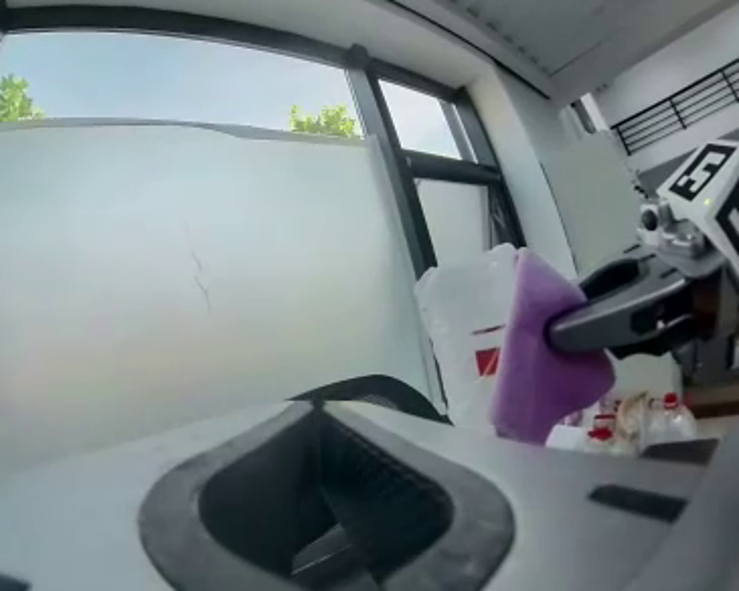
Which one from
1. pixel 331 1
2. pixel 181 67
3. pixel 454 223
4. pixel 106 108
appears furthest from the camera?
pixel 454 223

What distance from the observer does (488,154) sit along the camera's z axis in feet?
5.965

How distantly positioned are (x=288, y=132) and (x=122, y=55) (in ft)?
2.451

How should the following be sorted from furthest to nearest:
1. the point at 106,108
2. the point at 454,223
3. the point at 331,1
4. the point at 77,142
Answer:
1. the point at 454,223
2. the point at 331,1
3. the point at 106,108
4. the point at 77,142

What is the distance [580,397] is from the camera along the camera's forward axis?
0.774 ft

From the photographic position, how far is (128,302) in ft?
2.271

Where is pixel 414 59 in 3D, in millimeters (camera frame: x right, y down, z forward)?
(312, -1339, 1467)

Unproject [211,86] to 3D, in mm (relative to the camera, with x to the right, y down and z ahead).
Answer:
(-594, -813, 905)

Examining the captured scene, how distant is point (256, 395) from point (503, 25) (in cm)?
264.9

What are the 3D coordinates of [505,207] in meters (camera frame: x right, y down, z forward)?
(0.859, -0.524, 1.828)

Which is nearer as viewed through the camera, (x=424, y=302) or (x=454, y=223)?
(x=424, y=302)

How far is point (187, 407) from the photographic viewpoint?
76.6 cm

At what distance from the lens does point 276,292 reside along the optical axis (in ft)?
3.167

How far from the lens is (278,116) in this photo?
1.071m

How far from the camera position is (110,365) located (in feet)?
2.131

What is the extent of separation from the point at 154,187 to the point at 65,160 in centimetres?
30.5

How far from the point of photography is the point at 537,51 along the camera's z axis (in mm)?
1944

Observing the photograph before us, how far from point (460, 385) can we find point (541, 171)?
5.035 ft

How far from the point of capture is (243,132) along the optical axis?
94.5cm

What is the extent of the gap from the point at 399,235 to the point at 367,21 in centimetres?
106.0

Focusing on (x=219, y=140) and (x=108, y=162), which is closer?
(x=108, y=162)

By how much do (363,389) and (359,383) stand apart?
11 mm

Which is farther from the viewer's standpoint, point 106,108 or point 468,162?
point 468,162
